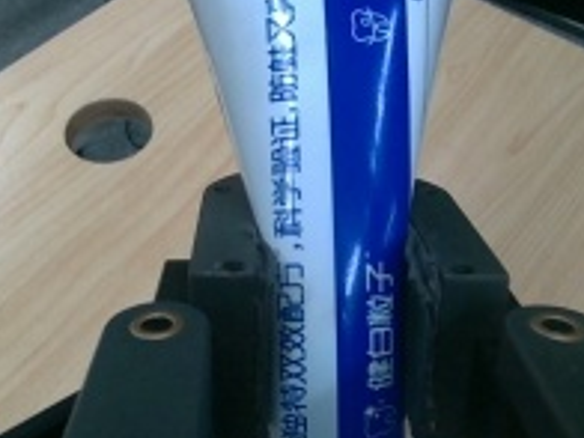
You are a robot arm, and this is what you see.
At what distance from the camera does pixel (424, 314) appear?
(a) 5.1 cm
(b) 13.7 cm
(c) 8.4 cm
c
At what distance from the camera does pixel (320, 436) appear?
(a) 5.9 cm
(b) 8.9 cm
b
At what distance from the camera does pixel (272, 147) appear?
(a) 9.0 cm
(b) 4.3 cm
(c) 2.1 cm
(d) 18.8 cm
a
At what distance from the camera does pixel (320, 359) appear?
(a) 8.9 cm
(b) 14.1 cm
a
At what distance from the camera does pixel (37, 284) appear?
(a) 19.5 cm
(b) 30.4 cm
b
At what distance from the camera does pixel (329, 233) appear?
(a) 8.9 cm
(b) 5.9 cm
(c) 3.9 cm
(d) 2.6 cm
a
